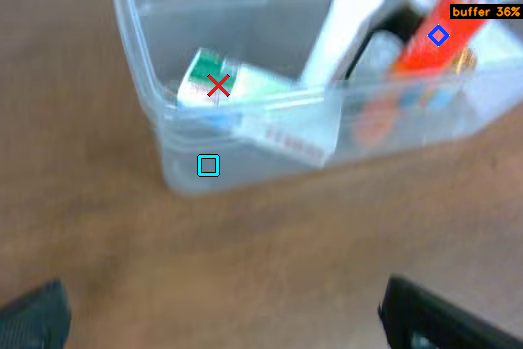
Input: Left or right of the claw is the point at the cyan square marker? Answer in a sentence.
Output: The point at the cyan square marker is positioned to the gripper's left.
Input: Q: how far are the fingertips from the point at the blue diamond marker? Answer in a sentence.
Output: The distance from the fingertips to the point at the blue diamond marker is 19.7 cm.
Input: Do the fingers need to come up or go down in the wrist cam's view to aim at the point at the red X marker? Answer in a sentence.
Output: In the wrist camera frame, the gripper points at the point at the red X marker by going up.
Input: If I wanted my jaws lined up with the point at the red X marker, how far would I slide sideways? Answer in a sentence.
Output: To be in line with the point at the red X marker, the fingertips should slide 0.8 cm left.
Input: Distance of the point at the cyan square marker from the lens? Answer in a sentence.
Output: The camera is separated from the point at the cyan square marker by 19.8 cm.
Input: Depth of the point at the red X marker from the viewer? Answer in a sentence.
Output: The depth of the point at the red X marker is 24.1 cm.
